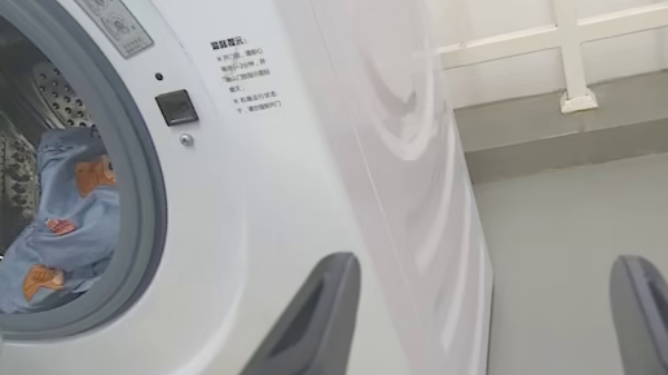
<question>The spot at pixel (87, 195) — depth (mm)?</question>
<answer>582 mm</answer>
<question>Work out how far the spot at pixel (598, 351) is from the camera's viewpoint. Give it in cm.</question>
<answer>73.8 cm</answer>
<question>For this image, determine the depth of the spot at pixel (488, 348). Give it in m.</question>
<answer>0.802 m</answer>
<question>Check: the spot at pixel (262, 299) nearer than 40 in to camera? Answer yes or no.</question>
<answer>Yes</answer>
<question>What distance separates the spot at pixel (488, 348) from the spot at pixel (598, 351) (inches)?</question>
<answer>5.6 in</answer>
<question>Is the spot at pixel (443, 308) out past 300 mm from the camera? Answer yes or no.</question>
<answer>Yes</answer>
